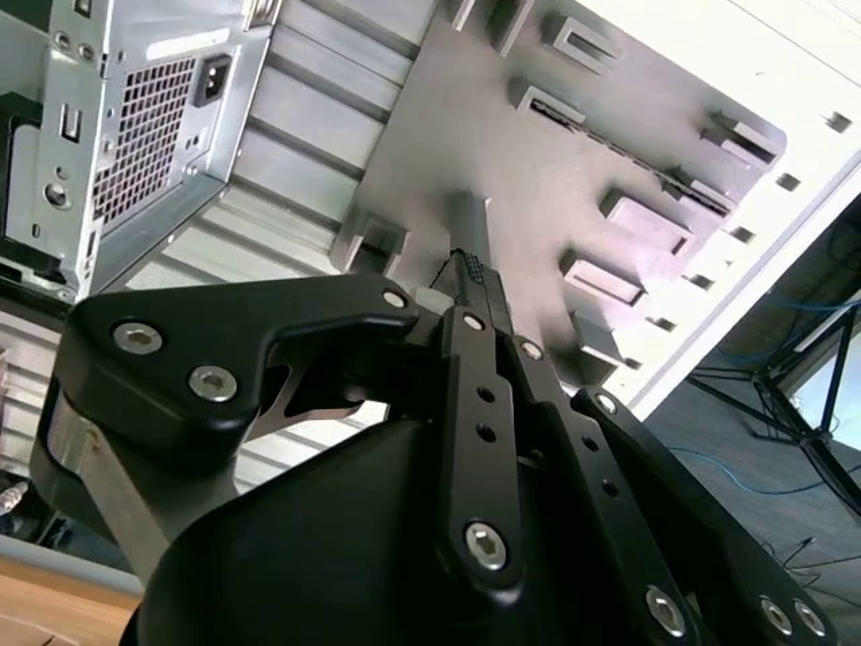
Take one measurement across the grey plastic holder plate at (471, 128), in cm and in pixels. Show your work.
Physical size: about 21.4 cm
Edges: (404, 91), (684, 264)
Apparent size = sqrt((684 - 404)^2 + (264 - 91)^2) = 329 px
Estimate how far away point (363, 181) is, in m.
0.34
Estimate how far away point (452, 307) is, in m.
0.13
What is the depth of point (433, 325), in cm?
12.6
